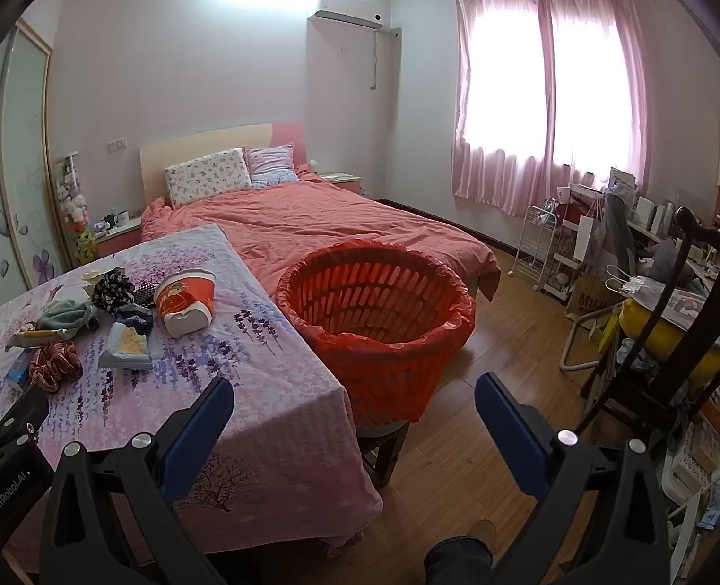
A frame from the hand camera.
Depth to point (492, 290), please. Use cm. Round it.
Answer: Point (492, 290) is at a depth of 134 cm.
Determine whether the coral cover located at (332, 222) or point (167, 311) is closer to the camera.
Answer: Comparing the coral cover located at (332, 222) with point (167, 311), the nearer to the camera is point (167, 311).
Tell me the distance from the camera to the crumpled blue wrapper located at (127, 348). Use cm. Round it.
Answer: Measured from the camera, the crumpled blue wrapper located at (127, 348) is 23 cm away.
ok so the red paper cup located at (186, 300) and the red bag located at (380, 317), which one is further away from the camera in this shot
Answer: From the camera's viewpoint, the farther of the red paper cup located at (186, 300) and the red bag located at (380, 317) is the red bag.
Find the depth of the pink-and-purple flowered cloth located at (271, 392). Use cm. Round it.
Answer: The camera sees the pink-and-purple flowered cloth located at (271, 392) at a depth of 23 cm.
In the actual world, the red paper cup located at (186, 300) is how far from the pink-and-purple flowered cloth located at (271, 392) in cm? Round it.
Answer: The distance from the red paper cup located at (186, 300) to the pink-and-purple flowered cloth located at (271, 392) is 15 cm.
